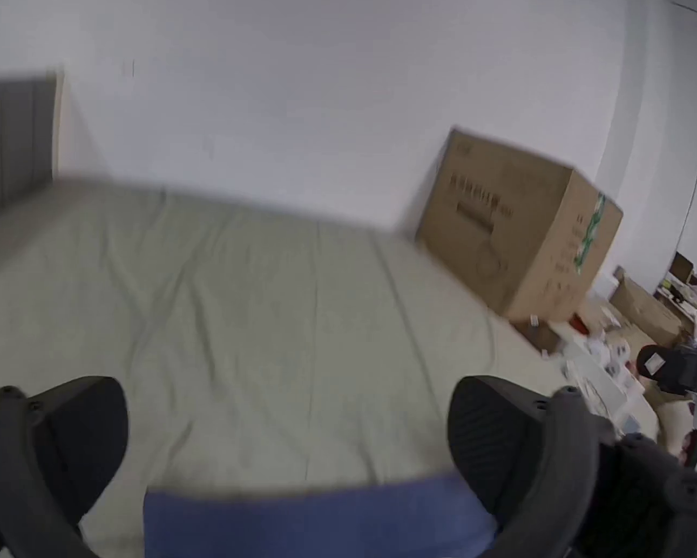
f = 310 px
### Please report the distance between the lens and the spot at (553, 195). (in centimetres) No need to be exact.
The z-distance from the camera to the spot at (553, 195) is 76 cm.

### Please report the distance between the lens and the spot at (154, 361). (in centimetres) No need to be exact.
The z-distance from the camera to the spot at (154, 361) is 37 cm.

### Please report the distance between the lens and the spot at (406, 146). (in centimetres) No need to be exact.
The z-distance from the camera to the spot at (406, 146) is 115 cm.

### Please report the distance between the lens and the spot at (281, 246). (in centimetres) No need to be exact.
The z-distance from the camera to the spot at (281, 246) is 83 cm.

